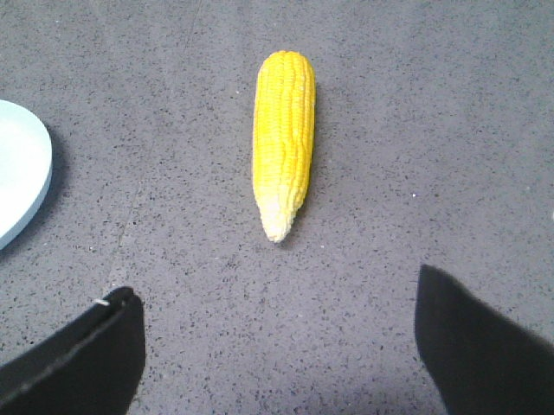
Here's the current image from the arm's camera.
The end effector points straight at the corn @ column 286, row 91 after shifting 0.5 cm to the right and 3.1 cm up.
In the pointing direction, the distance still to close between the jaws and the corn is 25.4 cm.
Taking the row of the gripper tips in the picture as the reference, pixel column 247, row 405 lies below it.
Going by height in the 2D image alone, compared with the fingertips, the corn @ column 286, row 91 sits higher.
